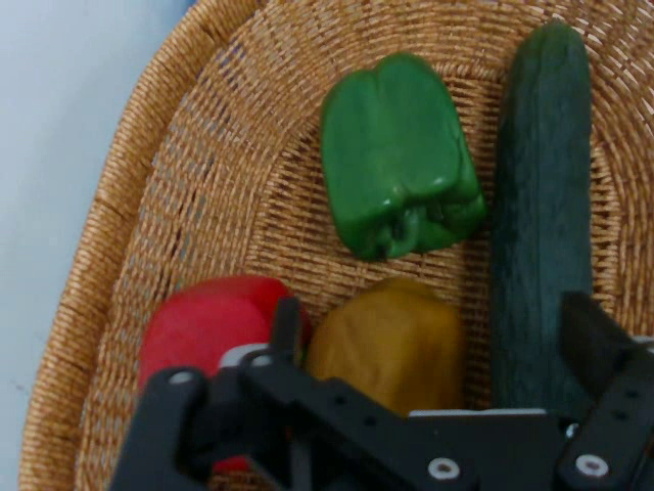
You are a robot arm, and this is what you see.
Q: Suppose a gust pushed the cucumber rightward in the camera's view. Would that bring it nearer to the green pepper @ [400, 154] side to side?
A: no
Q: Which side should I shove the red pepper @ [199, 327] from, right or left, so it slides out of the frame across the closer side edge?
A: right
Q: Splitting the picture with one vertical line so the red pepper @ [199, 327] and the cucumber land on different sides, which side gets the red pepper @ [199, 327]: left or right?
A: left
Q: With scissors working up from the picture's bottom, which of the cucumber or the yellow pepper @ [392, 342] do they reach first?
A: the yellow pepper
